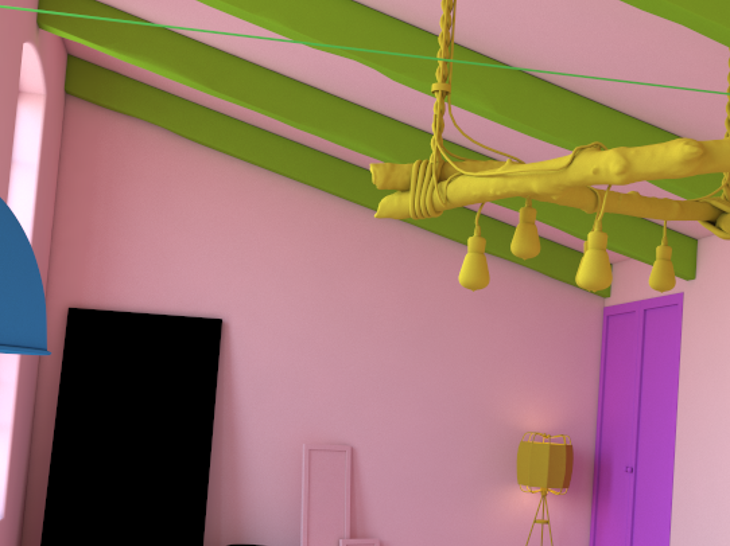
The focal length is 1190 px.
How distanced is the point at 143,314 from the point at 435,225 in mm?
2404

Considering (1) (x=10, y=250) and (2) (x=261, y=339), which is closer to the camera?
(1) (x=10, y=250)

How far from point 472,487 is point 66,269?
3.63 metres

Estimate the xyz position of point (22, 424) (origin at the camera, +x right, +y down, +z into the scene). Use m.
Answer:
(-2.40, 1.07, 8.66)

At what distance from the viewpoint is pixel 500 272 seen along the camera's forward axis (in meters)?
9.91

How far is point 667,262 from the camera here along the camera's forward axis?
4.40 meters

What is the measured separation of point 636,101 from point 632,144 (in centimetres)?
30

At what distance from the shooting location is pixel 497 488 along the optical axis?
32.0ft

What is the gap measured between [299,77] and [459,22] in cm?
213

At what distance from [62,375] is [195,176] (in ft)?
6.05

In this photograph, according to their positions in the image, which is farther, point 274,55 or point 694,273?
point 694,273

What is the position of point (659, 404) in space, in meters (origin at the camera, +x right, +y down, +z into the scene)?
(2.17, 0.97, 8.66)

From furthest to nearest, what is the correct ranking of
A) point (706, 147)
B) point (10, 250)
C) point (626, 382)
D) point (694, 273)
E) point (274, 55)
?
point (626, 382)
point (694, 273)
point (274, 55)
point (706, 147)
point (10, 250)

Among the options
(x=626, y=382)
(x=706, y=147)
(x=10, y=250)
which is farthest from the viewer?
(x=626, y=382)

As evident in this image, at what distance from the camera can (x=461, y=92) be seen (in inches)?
243

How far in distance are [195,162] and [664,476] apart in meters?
4.37

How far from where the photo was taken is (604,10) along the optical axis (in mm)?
5129

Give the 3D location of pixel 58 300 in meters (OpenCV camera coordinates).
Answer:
(-2.32, 0.22, 9.39)

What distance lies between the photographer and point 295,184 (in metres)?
9.73

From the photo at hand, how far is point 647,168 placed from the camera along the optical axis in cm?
334

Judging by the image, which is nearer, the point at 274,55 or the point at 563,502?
the point at 274,55

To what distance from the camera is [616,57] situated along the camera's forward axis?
18.3 ft

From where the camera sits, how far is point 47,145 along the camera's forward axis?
8.75 m
